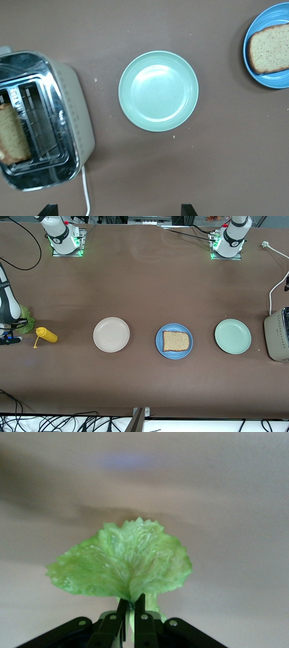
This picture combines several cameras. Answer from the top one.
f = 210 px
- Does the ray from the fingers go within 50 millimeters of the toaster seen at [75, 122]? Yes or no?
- no
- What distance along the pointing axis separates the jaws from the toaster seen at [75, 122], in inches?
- 9.7 inches from the fingertips.
